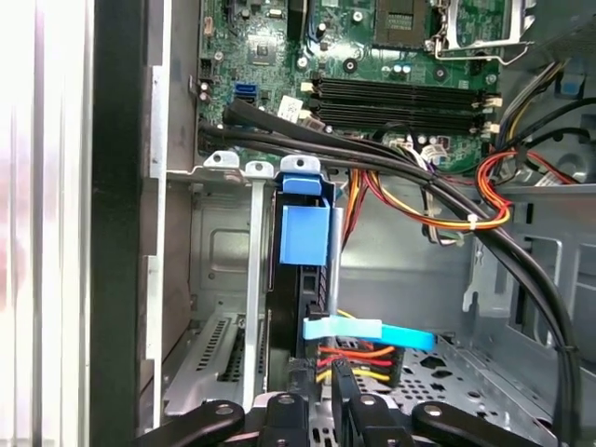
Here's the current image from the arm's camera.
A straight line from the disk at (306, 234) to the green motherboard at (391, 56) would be 8 inches long.
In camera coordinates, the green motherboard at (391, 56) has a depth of 12 inches.
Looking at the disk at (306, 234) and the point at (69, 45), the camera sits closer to the disk at (306, 234).
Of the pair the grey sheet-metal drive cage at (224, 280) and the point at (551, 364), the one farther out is the grey sheet-metal drive cage at (224, 280).
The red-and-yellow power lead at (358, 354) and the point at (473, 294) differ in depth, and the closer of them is the red-and-yellow power lead at (358, 354).
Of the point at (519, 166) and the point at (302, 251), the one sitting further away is the point at (519, 166).
